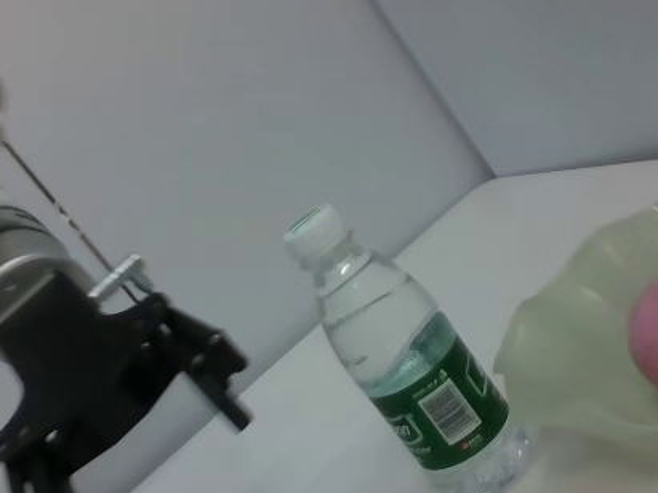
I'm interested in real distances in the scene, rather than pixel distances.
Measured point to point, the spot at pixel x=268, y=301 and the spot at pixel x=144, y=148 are 7 inches apart.
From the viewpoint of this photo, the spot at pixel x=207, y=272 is 36 inches away.
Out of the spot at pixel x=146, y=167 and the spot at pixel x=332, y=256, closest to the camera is the spot at pixel x=332, y=256.
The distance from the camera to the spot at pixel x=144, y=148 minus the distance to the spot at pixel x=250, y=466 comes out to 5 inches.
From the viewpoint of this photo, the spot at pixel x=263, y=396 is 34 inches away.
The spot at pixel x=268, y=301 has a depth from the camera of 37 inches.
